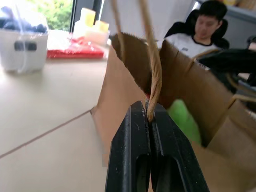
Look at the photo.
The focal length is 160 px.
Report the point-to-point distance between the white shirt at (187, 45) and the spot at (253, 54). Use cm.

99.8 centimeters

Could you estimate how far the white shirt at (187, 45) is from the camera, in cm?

111.3 centimeters

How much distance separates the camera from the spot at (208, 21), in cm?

102.7 centimeters

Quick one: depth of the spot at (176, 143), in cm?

6.1 centimeters

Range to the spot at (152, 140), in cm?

6.5 centimeters

